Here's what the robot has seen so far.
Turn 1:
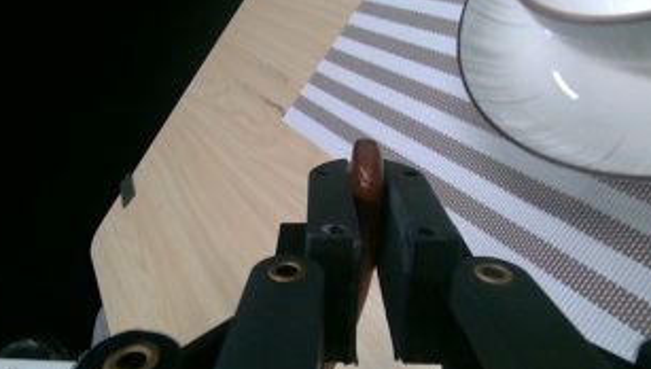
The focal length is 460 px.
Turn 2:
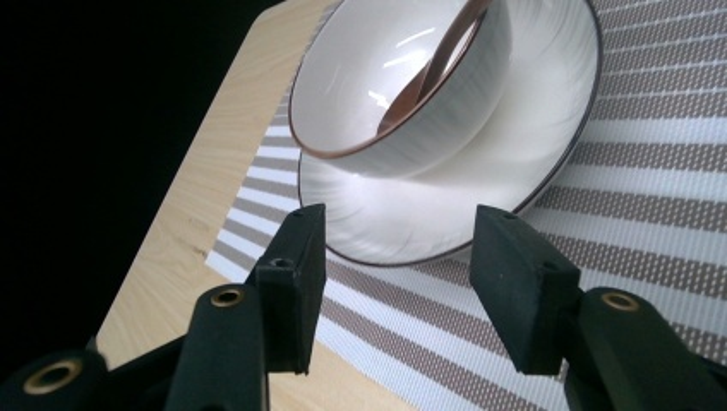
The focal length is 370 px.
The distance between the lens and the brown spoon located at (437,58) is 6 inches.
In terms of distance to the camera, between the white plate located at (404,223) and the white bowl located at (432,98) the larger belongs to the white plate.
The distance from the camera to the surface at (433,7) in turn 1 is 12 inches.
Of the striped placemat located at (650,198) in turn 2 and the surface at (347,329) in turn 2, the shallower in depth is the striped placemat located at (650,198) in turn 2.
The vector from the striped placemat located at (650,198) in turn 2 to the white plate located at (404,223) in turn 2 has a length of 4 inches.
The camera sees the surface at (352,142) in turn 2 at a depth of 8 inches.
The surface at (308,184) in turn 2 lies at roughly 10 inches from the camera.
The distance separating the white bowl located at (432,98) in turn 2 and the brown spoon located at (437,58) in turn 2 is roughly 1 inch.
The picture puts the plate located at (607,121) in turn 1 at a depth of 8 inches.
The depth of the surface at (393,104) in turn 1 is 12 inches.
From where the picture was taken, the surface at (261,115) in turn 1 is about 16 inches away.
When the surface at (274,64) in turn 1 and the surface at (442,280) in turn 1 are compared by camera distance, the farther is the surface at (274,64) in turn 1.
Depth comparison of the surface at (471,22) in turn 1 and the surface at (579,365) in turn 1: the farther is the surface at (471,22) in turn 1.
